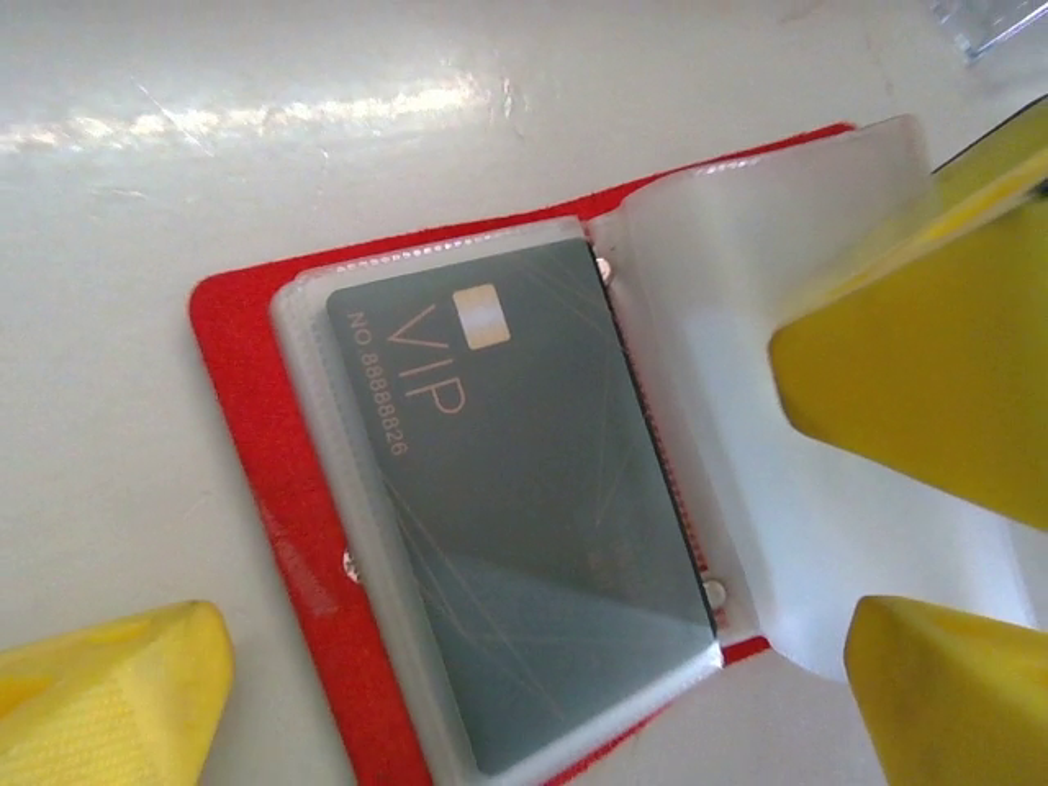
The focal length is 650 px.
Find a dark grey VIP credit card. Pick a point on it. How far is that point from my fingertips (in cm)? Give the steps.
Where the fingertips would meet: pixel (535, 631), depth ≈ 9.4 cm
Dark grey VIP credit card: pixel (559, 580), depth ≈ 11.5 cm
Ahead = object depth - fingertip depth = 11.5 - 9.4 = 2.1 cm
Right of the fingertips ≈ 0.5 cm
Down from the fingertips ≈ -0.1 cm
Straight-line distance = √(ahead² + right² + down²) = √(2.1² + 0.5² + (-0.1)²) = 2.2 cm
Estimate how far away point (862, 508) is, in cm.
12.1
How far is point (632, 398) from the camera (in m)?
0.13
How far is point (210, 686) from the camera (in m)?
0.09
